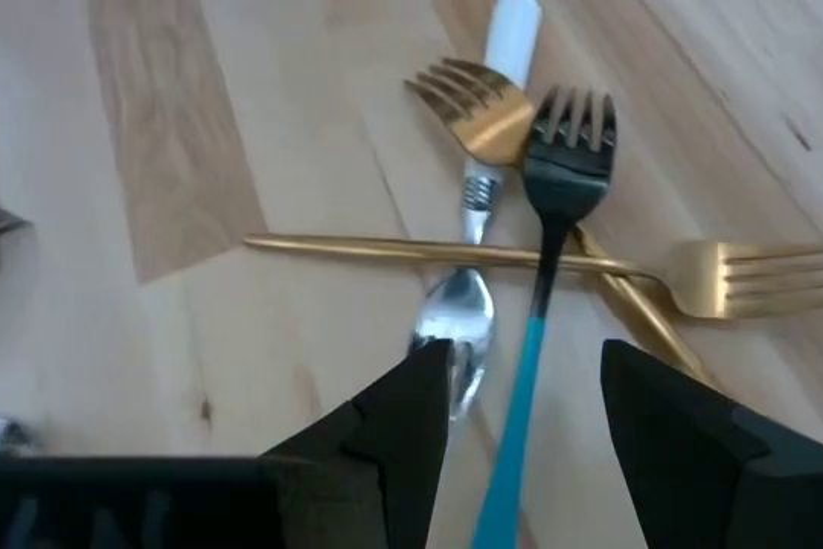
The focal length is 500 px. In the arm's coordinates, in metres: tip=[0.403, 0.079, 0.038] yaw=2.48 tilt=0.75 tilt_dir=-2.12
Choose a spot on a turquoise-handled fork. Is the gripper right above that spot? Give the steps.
Turquoise-handled fork: pixel (550, 229)
Where the gripper would land: (530, 389)
Offset right in the image ≈ 0.009 m
Offset up in the image ≈ 0.046 m
Image right, in the arm's axes = (cos(yaw), sin(yaw)) = (cos(2.48), sin(2.48)) = (-0.789, 0.614)
Image up, in the arm's axes = (-sin(yaw), cos(yaw)) = (-0.614, -0.789)
Move = offset right × image right + offset up × image up = 0.009 × (-0.789, 0.614) + 0.046 × (-0.614, -0.789) = (-0.035, -0.031) m
Target = tip + move = (0.403, 0.079) + (-0.035, -0.031) = (0.368, 0.048) m
Distance to move = √((-0.035)² + (-0.031)²) = 0.047 m
Lined up (within 0.02 m)? 0.047 ≥ 0.02, so no
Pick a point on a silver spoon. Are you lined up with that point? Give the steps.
Silver spoon: pixel (451, 324)
Where the gripper would land: (530, 389)
Offset right in the image ≈ -0.023 m
Offset up in the image ≈ 0.020 m
Image right, in the arm's axes = (cos(yaw), sin(yaw)) = (cos(2.48), sin(2.48)) = (-0.789, 0.614)
Image up, in the arm's axes = (-sin(yaw), cos(yaw)) = (-0.614, -0.789)
Move = offset right × image right + offset up × image up = -0.023 × (-0.789, 0.614) + 0.020 × (-0.614, -0.789) = (0.006, -0.030) m
Target = tip + move = (0.403, 0.079) + (0.006, -0.030) = (0.409, 0.049) m
Distance to move = √(0.006² + (-0.030)²) = 0.031 m
Lined up (within 0.02 m)? 0.031 ≥ 0.02, so no
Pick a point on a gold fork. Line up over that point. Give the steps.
Gold fork: pixel (749, 278)
Where the gripper would land: (530, 389)
Offset right in the image ≈ 0.069 m
Offset up in the image ≈ 0.033 m
Image right, in the arm's axes = (cos(yaw), sin(yaw)) = (cos(2.48), sin(2.48)) = (-0.789, 0.614)
Image up, in the arm's axes = (-sin(yaw), cos(yaw)) = (-0.614, -0.789)
Move = offset right × image right + offset up × image up = 0.069 × (-0.789, 0.614) + 0.033 × (-0.614, -0.789) = (-0.075, 0.016) m
Target = tip + move = (0.403, 0.079) + (-0.075, 0.016) = (0.328, 0.095) m
Distance to move = √((-0.075)² + 0.016²) = 0.077 m
Lined up to begin with (within 0.02 m)? 0.077 ≥ 0.02, so no
